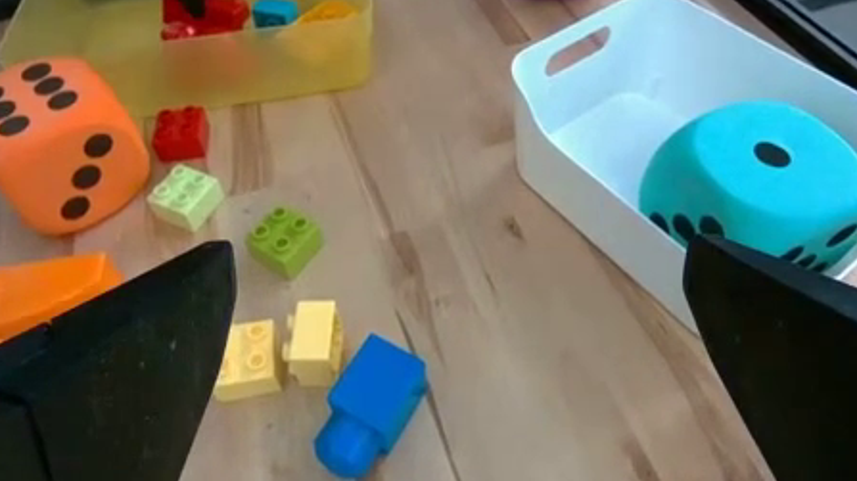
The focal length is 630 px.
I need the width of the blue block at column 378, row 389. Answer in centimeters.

Approximately 3.6cm

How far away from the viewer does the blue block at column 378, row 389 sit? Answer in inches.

Approximately 11.2in

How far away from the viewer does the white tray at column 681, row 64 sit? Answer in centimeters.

Approximately 42.5cm

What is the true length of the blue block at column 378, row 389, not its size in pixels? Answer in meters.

Approximately 0.059m

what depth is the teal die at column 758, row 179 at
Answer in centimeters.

Approximately 28.8cm

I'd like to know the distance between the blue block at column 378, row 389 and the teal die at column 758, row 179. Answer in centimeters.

Approximately 20.0cm

